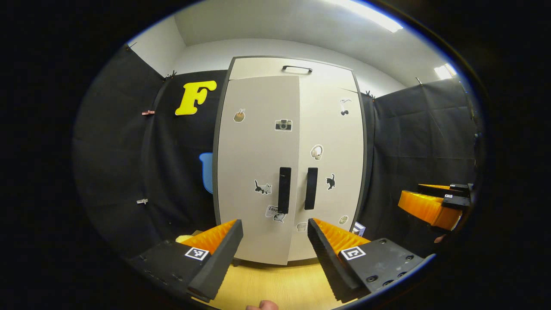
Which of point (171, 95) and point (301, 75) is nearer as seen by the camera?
point (301, 75)

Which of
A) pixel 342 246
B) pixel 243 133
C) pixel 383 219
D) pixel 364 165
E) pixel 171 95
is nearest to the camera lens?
pixel 342 246

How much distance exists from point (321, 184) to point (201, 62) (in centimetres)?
133.7

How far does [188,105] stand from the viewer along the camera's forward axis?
77.2 cm

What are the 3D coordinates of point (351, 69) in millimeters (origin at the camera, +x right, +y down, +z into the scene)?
(354, -458, 446)

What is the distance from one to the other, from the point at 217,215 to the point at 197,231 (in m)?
0.680

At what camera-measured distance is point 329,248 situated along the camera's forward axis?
0.077 meters

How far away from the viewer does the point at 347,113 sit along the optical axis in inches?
16.62

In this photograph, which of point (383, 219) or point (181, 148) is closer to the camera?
point (383, 219)

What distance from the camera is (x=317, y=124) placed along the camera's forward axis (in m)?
0.414

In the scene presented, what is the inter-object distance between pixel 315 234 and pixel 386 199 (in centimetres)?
78.5

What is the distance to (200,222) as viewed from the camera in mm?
790

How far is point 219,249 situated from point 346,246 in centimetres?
9.9

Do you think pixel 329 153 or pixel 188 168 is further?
pixel 188 168

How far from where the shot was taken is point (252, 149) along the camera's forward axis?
0.353 metres

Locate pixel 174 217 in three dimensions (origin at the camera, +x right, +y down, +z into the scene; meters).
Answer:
(-0.768, 0.523, 0.740)

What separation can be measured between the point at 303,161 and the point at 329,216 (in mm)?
233

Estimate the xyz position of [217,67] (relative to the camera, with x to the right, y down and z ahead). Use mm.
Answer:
(-463, -799, 804)

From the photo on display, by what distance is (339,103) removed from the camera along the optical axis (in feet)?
1.387

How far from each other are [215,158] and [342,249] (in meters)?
0.393

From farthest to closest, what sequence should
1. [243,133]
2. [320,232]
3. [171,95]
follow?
[171,95] > [243,133] > [320,232]

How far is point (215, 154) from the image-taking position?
0.382 m

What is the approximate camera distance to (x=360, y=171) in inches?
16.10
